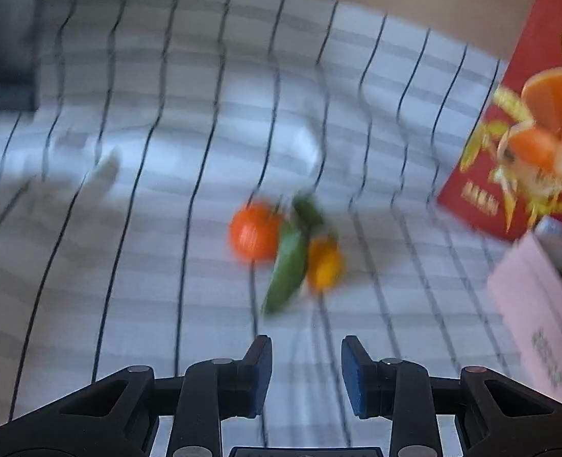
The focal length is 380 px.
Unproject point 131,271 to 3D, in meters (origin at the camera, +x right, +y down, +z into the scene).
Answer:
(-0.099, 0.027, 0.239)

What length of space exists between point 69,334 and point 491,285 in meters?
0.334

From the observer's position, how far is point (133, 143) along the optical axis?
0.280 m

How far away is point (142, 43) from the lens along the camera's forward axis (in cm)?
27.3

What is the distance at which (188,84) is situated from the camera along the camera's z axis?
0.290 metres

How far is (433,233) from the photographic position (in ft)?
1.132

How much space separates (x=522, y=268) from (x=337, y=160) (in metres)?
0.184

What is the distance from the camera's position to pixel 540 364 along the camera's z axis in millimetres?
233

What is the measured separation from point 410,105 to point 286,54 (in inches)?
5.50

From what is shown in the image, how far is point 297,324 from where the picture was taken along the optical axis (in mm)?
238

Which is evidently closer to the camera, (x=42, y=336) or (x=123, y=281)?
(x=42, y=336)

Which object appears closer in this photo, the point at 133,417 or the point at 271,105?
the point at 133,417

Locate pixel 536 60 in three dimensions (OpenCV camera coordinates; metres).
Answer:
(0.221, -0.153, 0.259)

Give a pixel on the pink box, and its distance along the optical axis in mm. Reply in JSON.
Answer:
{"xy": [538, 318], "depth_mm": 246}

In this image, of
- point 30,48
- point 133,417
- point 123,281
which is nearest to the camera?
point 133,417

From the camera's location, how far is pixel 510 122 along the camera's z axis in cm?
30.3

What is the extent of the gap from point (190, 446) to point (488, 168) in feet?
1.201

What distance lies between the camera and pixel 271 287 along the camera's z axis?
235 mm
